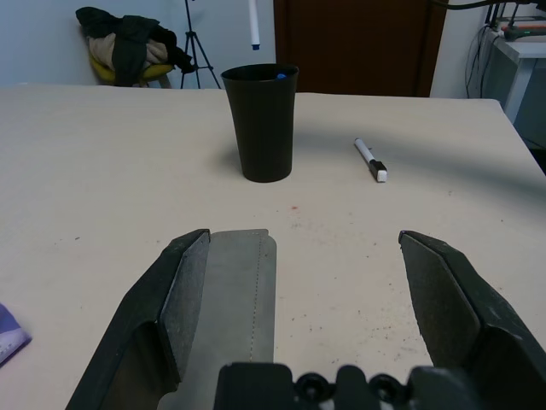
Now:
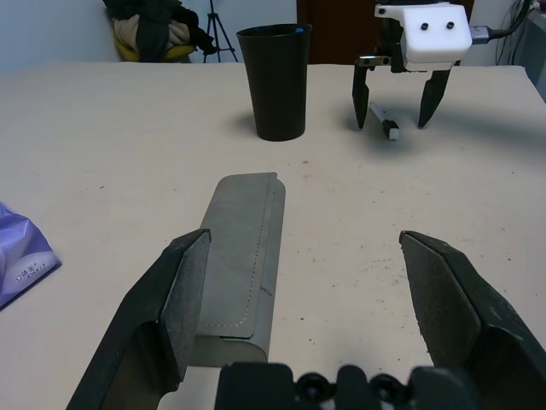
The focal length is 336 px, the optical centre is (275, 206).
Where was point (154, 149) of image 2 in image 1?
[134, 190]
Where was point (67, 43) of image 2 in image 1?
[39, 62]
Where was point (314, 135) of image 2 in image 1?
[301, 175]
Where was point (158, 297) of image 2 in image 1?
on the gripper
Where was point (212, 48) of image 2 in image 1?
[191, 66]
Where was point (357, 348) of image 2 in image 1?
out of view
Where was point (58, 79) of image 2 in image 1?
[29, 105]
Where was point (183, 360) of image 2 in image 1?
on the gripper
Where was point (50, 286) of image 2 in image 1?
[18, 370]
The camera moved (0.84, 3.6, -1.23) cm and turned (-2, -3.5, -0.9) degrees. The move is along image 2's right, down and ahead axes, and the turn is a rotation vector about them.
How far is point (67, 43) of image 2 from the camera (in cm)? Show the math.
Match in image 1: (39, 62)
Lens distortion: small
With the camera's turn undone = (39, 62) rotated by (2, 3.5, 0.9) degrees = (67, 50)
Disparity in y = 50 - 43 = 7 px, too small to triangulate
Depth ≈ 145.0 cm
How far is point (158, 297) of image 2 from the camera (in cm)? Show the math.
Match in image 1: it moves with the camera, so can't triangulate
Depth ≈ 8.3 cm
